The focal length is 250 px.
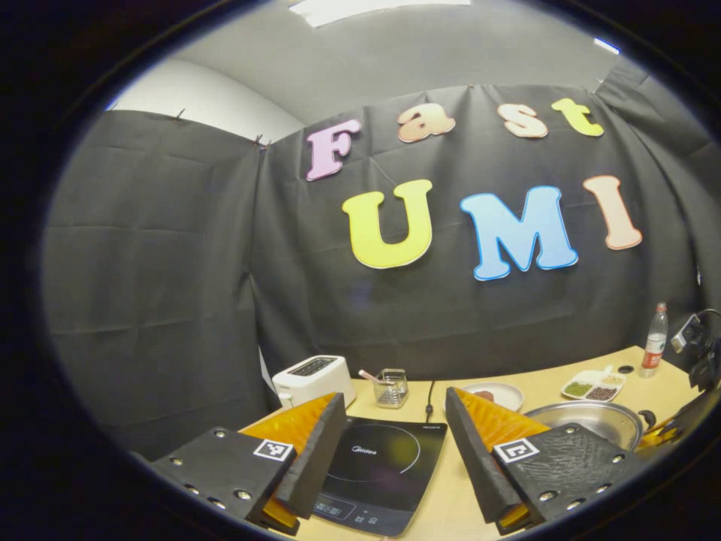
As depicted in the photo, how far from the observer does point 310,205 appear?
1031 millimetres

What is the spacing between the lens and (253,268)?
3.606ft

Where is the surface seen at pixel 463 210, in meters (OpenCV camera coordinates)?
(0.343, -0.235, 0.741)

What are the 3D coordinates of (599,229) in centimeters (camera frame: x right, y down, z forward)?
(82.2, -17.6, 51.0)

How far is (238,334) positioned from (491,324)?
1007 millimetres

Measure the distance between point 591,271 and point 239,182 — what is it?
1.695 m

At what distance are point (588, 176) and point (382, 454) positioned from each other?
3.829 feet

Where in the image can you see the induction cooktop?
[374,472]

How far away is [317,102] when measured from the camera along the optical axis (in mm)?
2109

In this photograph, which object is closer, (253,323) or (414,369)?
(414,369)

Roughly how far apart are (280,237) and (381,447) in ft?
3.282

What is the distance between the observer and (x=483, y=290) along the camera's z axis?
2.304ft

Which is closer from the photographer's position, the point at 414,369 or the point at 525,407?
the point at 525,407

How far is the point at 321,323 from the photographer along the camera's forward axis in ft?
3.104

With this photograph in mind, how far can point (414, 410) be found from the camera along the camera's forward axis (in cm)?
55.3

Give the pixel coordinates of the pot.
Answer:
(588,421)

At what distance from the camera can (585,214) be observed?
0.540m

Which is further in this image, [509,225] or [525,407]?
[509,225]

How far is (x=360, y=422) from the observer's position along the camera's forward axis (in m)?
0.453
